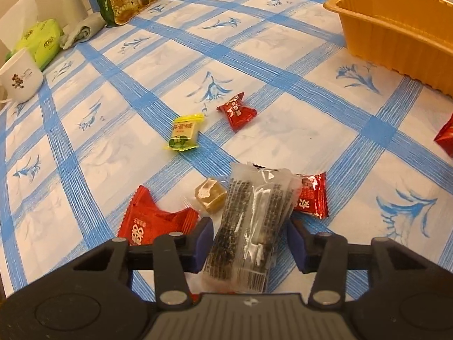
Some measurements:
Tell me how wide the yellow candy at column 183, row 134 is. Give it in centimeters.
=> roughly 2.5 centimetres
